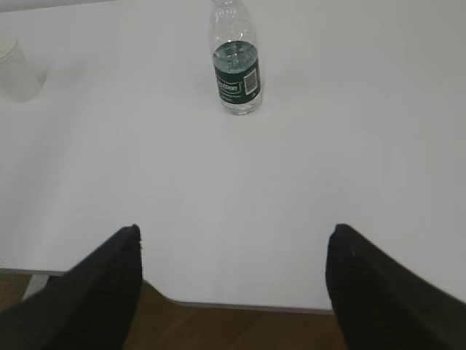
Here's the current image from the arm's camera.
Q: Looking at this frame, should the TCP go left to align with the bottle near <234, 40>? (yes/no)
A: no
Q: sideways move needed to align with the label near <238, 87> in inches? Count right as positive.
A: 0.6
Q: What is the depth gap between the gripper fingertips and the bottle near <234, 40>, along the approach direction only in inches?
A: 13.5
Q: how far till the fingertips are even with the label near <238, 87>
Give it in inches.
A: 14.3
